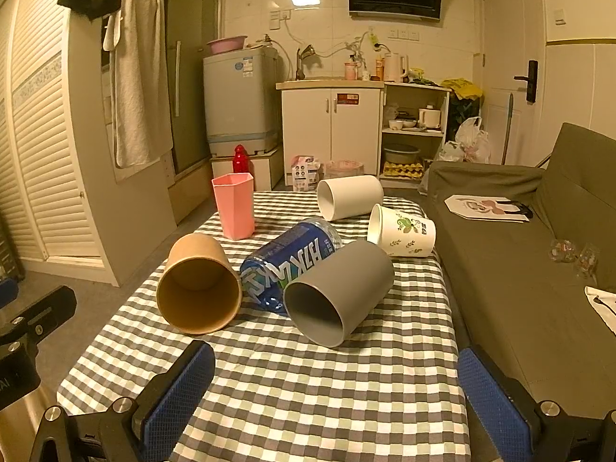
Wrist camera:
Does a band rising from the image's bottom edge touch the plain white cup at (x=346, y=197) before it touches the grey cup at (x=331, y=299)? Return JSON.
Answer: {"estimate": "no"}
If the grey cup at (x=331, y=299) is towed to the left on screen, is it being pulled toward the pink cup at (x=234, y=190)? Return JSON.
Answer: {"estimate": "yes"}
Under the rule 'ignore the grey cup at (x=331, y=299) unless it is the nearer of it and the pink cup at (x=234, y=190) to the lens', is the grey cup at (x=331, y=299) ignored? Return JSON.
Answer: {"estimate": "no"}
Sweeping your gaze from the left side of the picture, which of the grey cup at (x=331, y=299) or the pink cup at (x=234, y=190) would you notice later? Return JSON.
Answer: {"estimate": "the grey cup"}
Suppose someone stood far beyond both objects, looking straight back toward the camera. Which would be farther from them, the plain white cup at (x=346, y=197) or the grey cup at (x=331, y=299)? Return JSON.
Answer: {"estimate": "the grey cup"}
